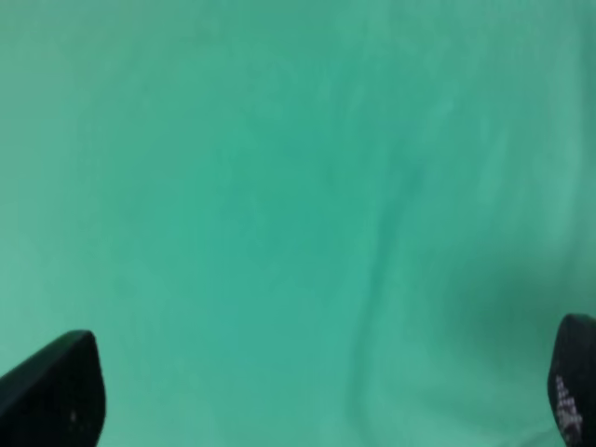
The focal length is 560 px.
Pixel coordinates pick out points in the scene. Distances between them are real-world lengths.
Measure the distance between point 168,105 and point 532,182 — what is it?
0.878 ft

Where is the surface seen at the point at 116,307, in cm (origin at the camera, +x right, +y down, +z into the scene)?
(-13.0, 6.3, 41.2)

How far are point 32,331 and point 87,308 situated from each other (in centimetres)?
4.3

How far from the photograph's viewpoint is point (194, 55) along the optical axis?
433mm

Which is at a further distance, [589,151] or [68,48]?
[68,48]

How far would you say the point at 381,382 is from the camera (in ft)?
1.271

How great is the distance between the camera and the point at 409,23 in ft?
1.369

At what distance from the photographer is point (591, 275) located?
0.376 meters

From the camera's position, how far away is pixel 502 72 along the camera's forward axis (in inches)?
15.85

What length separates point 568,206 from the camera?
0.382 metres

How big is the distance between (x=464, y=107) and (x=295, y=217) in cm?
14.2

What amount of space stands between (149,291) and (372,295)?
0.160m

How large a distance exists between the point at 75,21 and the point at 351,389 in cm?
34.7

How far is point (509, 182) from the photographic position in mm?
392

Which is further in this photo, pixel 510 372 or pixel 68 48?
pixel 68 48

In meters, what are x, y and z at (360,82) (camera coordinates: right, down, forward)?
(0.047, -0.101, 0.416)

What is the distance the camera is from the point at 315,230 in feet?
1.332

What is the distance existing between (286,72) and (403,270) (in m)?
0.170

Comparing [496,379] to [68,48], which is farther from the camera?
[68,48]

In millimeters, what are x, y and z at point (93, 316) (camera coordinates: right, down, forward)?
(-147, 69, 413)

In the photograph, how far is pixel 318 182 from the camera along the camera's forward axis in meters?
0.410
